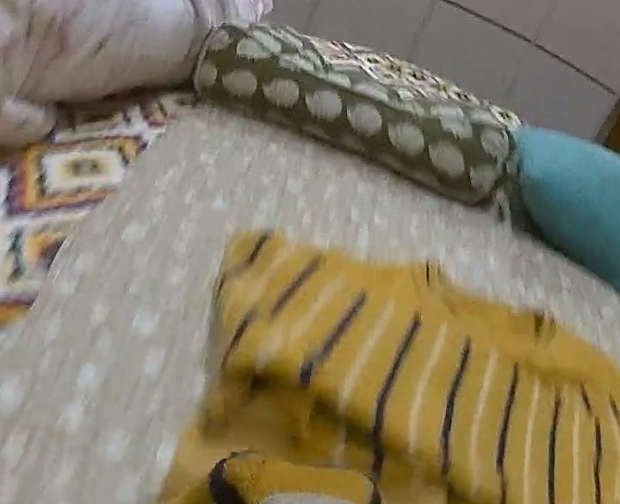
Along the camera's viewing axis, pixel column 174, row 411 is 27.0 cm out.
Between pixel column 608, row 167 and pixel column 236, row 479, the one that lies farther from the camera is pixel column 608, row 167.
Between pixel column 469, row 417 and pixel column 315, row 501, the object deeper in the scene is pixel column 469, row 417.
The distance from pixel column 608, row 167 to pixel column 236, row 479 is 68.5 cm.
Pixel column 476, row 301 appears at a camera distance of 44.2 cm.
